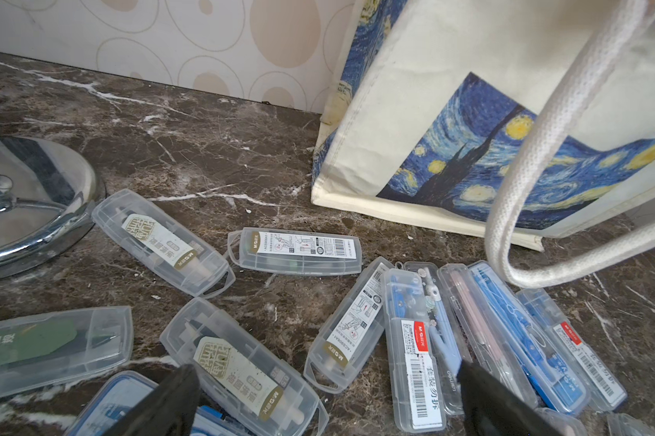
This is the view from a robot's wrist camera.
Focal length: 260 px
1. how far till the fingertips are even with the chrome stand near x=30, y=186
No need to be exact.
About 16 cm
2. How should I move — left/right, up/down — so the gripper aims at the chrome stand near x=30, y=186? No need to be exact.
26 cm to the left / 2 cm up
